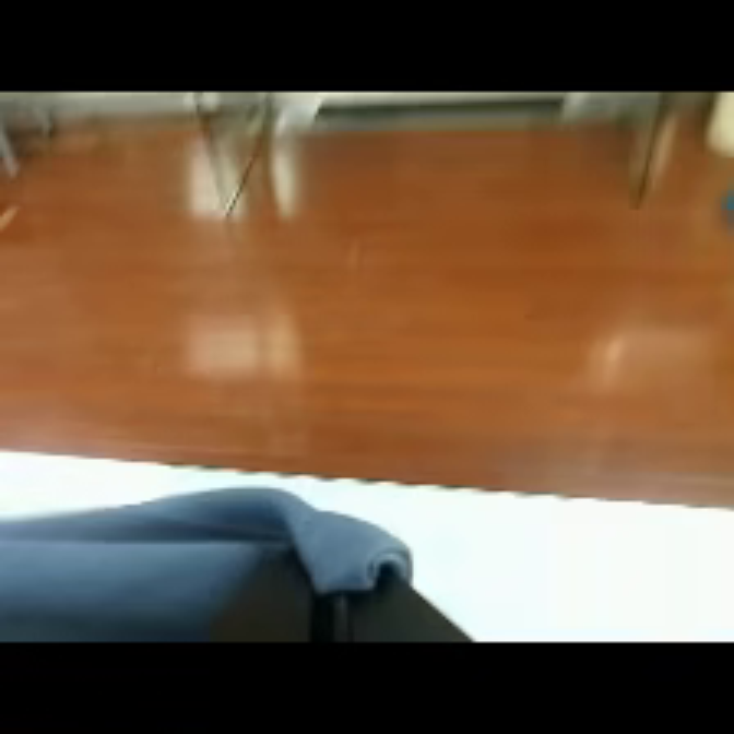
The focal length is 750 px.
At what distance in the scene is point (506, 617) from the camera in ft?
2.274

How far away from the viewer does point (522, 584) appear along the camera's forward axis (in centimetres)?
71.0
